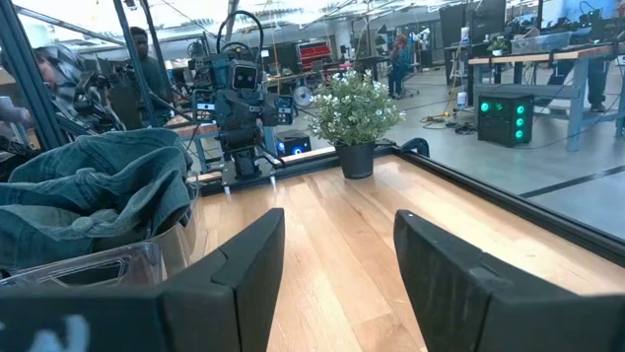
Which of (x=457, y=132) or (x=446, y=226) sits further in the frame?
(x=457, y=132)

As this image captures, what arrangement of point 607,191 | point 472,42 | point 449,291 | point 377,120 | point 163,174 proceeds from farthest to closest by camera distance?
1. point 472,42
2. point 607,191
3. point 377,120
4. point 163,174
5. point 449,291

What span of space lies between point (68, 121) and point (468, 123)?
13.112 ft

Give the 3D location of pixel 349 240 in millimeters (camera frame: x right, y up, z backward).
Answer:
(53, -92, -461)

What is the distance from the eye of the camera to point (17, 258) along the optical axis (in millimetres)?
308

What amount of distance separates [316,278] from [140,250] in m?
0.198

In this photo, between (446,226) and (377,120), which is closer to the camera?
(446,226)

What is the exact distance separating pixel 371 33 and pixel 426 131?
64.50 inches

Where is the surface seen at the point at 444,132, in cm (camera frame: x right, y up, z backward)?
(157.9, 52.1, -383.2)

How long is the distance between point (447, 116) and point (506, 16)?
49.61 inches

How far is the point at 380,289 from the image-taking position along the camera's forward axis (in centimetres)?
35.2

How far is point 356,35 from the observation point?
445.0 centimetres

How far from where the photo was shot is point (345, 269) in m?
0.397

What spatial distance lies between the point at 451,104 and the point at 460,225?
452.3cm

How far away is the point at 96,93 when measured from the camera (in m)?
1.821

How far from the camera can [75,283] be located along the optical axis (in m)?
0.315

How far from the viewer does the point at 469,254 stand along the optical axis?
0.073m

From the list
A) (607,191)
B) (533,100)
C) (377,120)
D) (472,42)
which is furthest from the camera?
(472,42)

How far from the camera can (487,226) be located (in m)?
0.433

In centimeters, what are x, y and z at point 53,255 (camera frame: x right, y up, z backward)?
(-25.9, -8.0, -31.3)

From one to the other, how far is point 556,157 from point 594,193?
0.717 metres

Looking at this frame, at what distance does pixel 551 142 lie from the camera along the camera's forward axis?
293.9cm

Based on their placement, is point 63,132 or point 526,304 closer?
point 526,304
